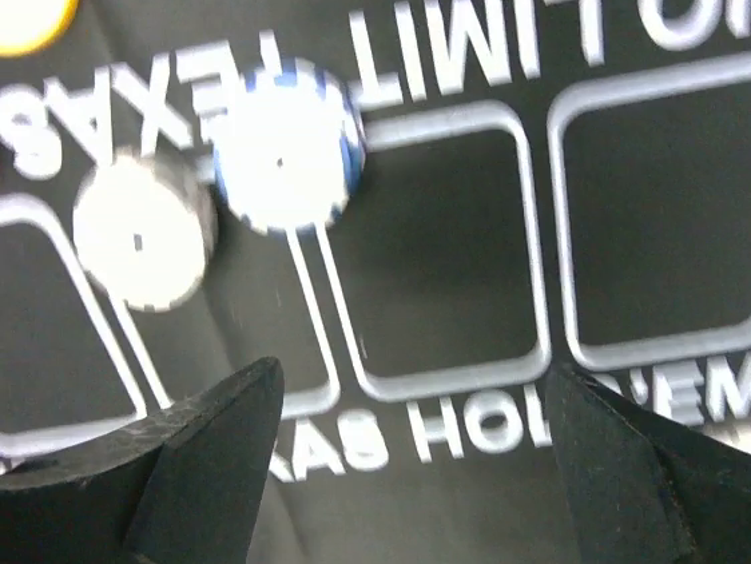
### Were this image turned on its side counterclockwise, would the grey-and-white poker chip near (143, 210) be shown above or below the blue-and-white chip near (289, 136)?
below

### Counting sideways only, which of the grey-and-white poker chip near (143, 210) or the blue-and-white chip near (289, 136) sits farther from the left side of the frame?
the blue-and-white chip

